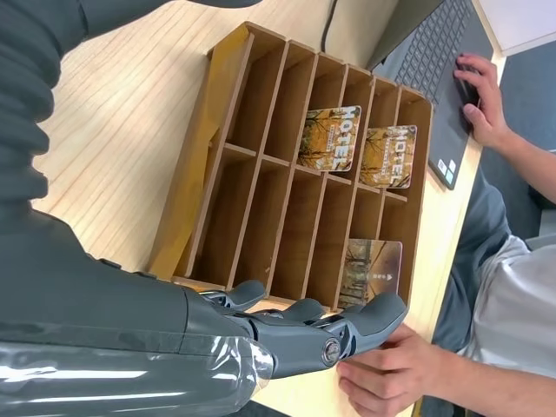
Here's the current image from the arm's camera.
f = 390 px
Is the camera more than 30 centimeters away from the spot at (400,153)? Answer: yes
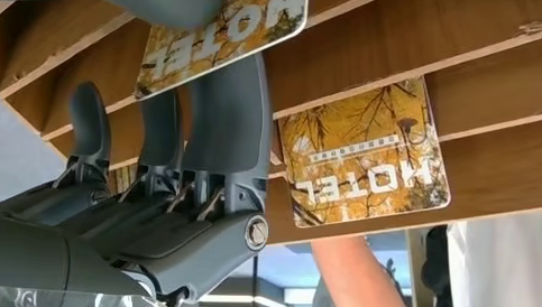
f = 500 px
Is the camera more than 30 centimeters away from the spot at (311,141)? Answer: no
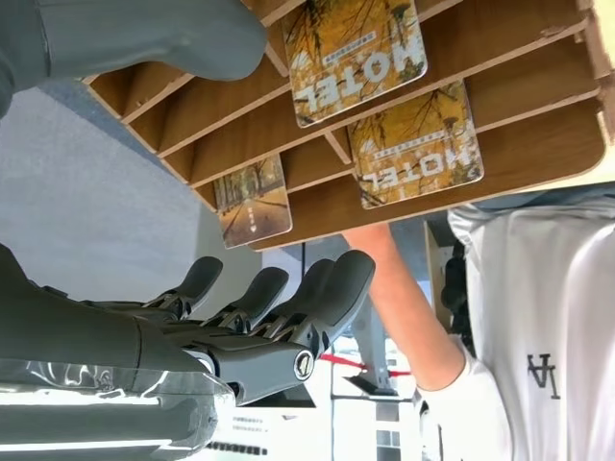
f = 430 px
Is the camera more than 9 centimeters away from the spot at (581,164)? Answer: yes
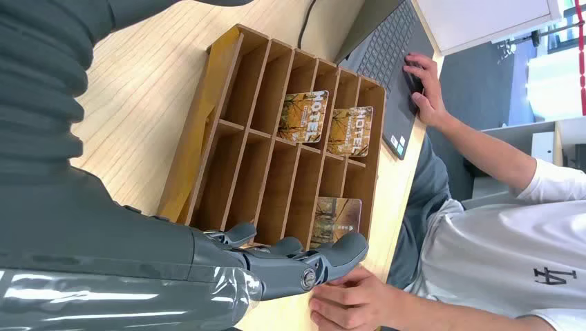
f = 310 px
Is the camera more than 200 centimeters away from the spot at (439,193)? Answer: no
